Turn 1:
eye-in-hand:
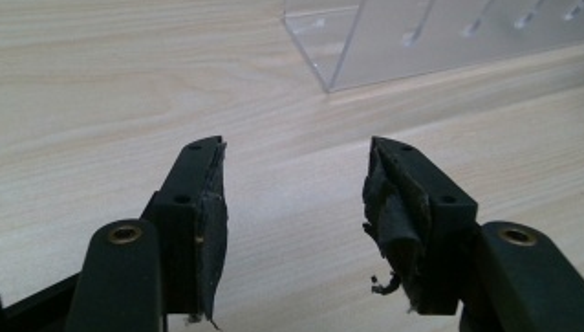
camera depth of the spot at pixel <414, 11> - 18.1 cm
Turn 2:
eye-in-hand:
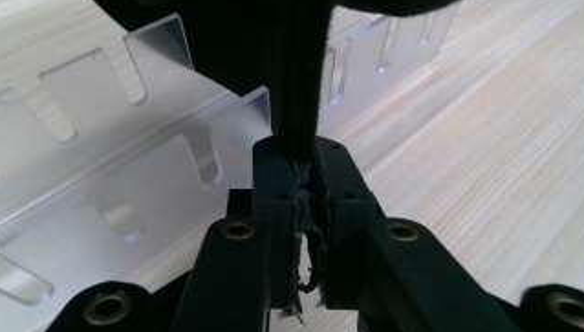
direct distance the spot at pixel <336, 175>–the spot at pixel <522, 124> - 20.4 cm
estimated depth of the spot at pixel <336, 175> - 9.1 cm
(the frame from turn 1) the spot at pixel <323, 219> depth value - 16.9 cm
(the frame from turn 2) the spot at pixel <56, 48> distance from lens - 26.5 cm
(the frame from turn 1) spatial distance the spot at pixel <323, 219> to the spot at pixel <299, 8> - 13.5 cm
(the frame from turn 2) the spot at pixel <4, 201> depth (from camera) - 17.6 cm
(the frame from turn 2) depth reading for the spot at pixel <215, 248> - 6.7 cm
